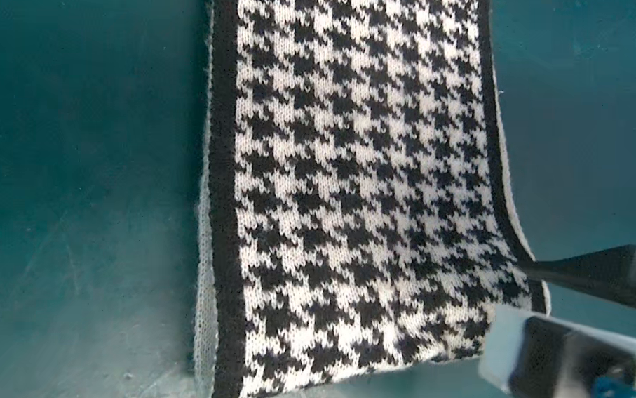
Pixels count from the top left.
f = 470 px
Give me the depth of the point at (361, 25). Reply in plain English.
That's 0.303m.
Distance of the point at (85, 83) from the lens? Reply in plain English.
Estimated at 0.239m.
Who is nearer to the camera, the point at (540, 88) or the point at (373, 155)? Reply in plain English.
The point at (373, 155).
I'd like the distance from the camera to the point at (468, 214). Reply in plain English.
I'd say 0.339m.
